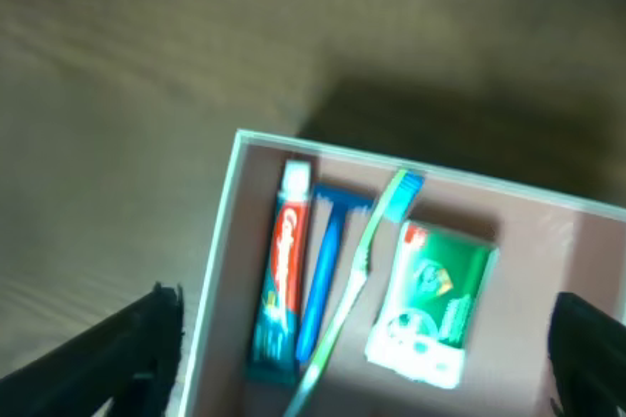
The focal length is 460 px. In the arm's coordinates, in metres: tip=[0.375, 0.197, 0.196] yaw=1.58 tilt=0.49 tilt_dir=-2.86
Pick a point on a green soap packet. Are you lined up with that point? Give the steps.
Green soap packet: at (442, 260)
Spot straight below the gripper: (408, 232)
Offset right in the image ≈ 0.020 m
Offset up in the image ≈ -0.015 m
Image right, in the arm's axes = (cos(yaw), sin(yaw)) = (cos(1.58), sin(1.58)) = (-0.009, 1.000)
Image up, in the arm's axes = (-sin(yaw), cos(yaw)) = (-1.000, -0.009)
Move = offset right × image right + offset up × image up = 0.020 × (-0.009, 1.000) + (-0.015) × (-1.000, -0.009) = (0.015, 0.020) m
New position = tip + move = (0.375, 0.197) + (0.015, 0.020) = (0.390, 0.217) m
Length of the move = √(0.015² + 0.020²) = 0.025 m
Lined up (within 0.02 m)? 0.025 ≥ 0.02, so no
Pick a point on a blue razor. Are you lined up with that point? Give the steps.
Blue razor: at (347, 203)
Spot straight below the gripper: (408, 232)
Offset right in the image ≈ -0.039 m
Offset up in the image ≈ 0.015 m
Image right, in the arm's axes = (cos(yaw), sin(yaw)) = (cos(1.58), sin(1.58)) = (-0.009, 1.000)
Image up, in the arm's axes = (-sin(yaw), cos(yaw)) = (-1.000, -0.009)
Move = offset right × image right + offset up × image up = -0.039 × (-0.009, 1.000) + 0.015 × (-1.000, -0.009) = (-0.015, -0.039) m
New position = tip + move = (0.375, 0.197) + (-0.015, -0.039) = (0.360, 0.158) m
Length of the move = √((-0.015)² + (-0.039)²) = 0.042 m
Lined up (within 0.02 m)? 0.042 ≥ 0.02, so no
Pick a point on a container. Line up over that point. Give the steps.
Container: at (578, 244)
Spot straight below the gripper: (408, 232)
Offset right in the image ≈ 0.102 m
Offset up in the image ≈ -0.008 m
Image right, in the arm's axes = (cos(yaw), sin(yaw)) = (cos(1.58), sin(1.58)) = (-0.009, 1.000)
Image up, in the arm's axes = (-sin(yaw), cos(yaw)) = (-1.000, -0.009)
Move = offset right × image right + offset up × image up = 0.102 × (-0.009, 1.000) + (-0.008) × (-1.000, -0.009) = (0.007, 0.102) m
New position = tip + move = (0.375, 0.197) + (0.007, 0.102) = (0.382, 0.299) m
Length of the move = √(0.007² + 0.102²) = 0.102 m
Lined up before the move (within 0.02 m)? 0.102 ≥ 0.02, so no
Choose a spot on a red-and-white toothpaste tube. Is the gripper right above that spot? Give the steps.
Red-and-white toothpaste tube: at (271, 362)
Spot straight below the gripper: (408, 232)
Offset right in the image ≈ -0.089 m
Offset up in the image ≈ -0.088 m
Image right, in the arm's axes = (cos(yaw), sin(yaw)) = (cos(1.58), sin(1.58)) = (-0.009, 1.000)
Image up, in the arm's axes = (-sin(yaw), cos(yaw)) = (-1.000, -0.009)
Move = offset right × image right + offset up × image up = -0.089 × (-0.009, 1.000) + (-0.088) × (-1.000, -0.009) = (0.089, -0.088) m
New position = tip + move = (0.375, 0.197) + (0.089, -0.088) = (0.464, 0.109) m
Length of the move = √(0.089² + (-0.088)²) = 0.125 m
Lined up (within 0.02 m)? 0.125 ≥ 0.02, so no
